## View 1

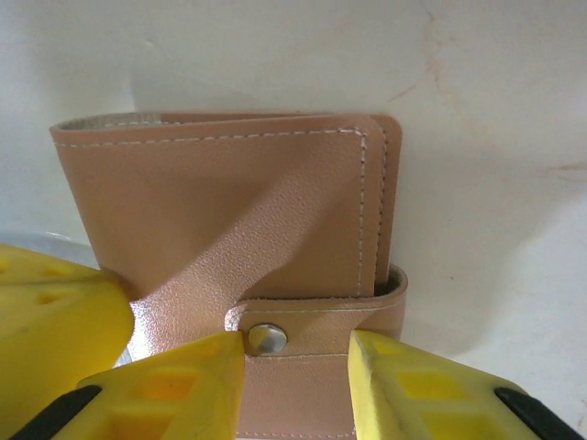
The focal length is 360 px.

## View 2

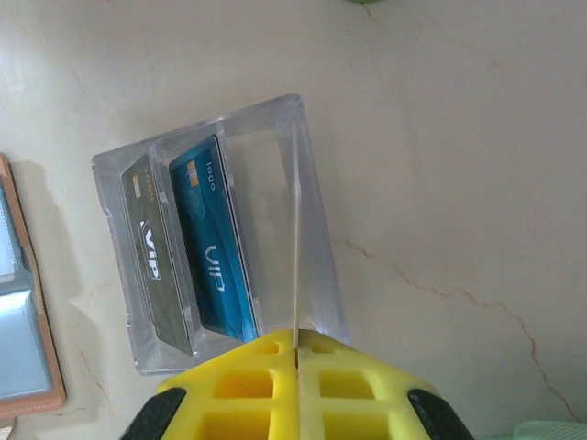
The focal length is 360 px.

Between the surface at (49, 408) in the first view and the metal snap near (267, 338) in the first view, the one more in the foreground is the surface at (49, 408) in the first view.
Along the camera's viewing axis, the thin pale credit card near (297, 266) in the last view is 194 mm out.
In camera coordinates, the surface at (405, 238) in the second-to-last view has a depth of 95 mm.
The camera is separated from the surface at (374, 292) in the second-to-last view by 88 mm.
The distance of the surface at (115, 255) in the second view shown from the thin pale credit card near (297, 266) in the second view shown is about 109 mm.
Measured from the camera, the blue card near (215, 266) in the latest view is 159 mm away.
